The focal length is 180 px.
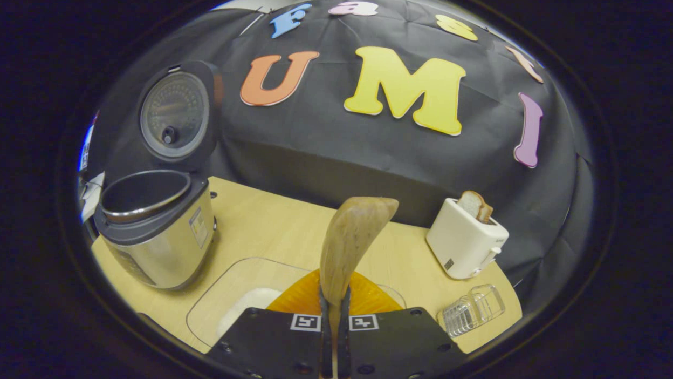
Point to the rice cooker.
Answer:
[150,232]

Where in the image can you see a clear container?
(226, 297)

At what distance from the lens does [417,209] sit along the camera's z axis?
52.3 cm

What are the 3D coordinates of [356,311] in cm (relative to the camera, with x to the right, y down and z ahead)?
(1.2, 7.3, 7.2)

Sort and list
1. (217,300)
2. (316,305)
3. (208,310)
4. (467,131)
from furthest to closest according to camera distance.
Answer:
(467,131) → (217,300) → (208,310) → (316,305)

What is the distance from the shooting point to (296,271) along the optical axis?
0.922 feet

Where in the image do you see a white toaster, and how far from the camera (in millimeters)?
(465, 243), 294 millimeters

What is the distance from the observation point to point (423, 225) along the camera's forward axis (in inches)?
21.55

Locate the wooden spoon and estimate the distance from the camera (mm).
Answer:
[349,237], 86 mm

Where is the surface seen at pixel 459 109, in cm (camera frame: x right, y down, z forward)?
(36.0, -27.7, 37.4)

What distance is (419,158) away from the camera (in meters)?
0.46

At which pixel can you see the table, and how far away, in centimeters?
(269, 227), 40.7 centimeters

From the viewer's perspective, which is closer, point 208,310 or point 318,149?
point 208,310

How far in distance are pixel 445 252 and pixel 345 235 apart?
410 millimetres

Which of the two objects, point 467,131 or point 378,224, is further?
point 467,131

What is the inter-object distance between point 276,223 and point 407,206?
0.39 m

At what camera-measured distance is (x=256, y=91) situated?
53.8cm

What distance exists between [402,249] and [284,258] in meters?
0.29

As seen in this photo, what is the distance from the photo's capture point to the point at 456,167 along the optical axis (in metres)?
0.43

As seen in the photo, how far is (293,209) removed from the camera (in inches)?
20.55

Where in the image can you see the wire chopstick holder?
(471,313)

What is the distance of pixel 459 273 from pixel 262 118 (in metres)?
0.80

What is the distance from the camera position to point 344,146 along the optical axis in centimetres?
51.7
